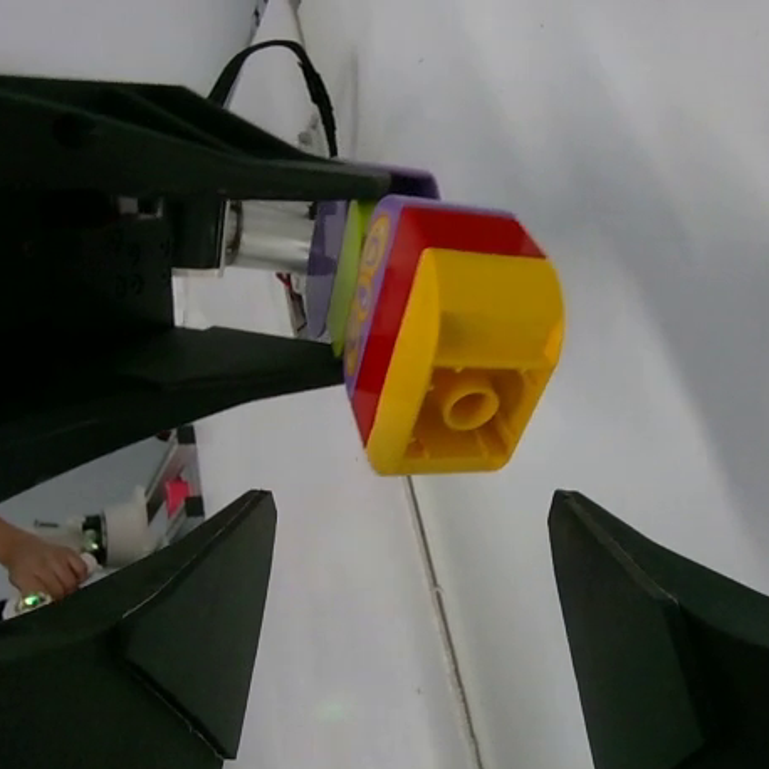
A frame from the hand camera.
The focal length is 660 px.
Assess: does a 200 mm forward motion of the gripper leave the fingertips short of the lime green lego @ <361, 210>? nope
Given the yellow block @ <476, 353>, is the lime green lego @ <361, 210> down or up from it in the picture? up
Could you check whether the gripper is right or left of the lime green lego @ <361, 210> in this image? right
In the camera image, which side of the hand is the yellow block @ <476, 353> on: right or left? right
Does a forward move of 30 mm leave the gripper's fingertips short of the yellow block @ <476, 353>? nope
